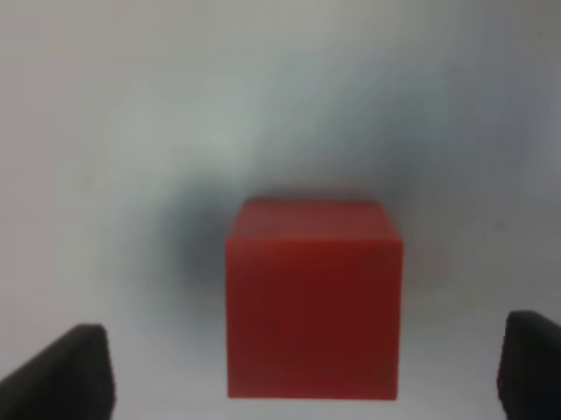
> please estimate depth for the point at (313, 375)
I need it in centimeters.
Around 13 cm.
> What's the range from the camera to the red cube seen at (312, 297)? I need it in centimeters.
Approximately 12 cm.
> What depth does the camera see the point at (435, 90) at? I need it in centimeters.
Maybe 15 cm.
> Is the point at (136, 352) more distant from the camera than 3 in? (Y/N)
Y
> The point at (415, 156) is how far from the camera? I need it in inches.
6 in from the camera.
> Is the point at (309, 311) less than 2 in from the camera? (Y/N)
N
